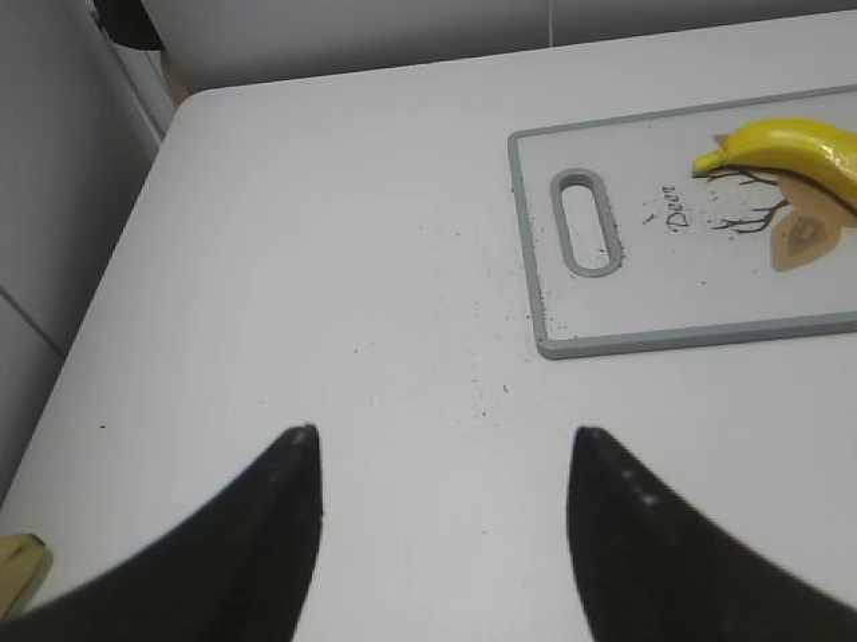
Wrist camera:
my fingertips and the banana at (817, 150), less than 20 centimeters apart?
No
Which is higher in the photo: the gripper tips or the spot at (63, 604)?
The gripper tips
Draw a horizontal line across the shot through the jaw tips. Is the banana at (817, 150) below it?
No
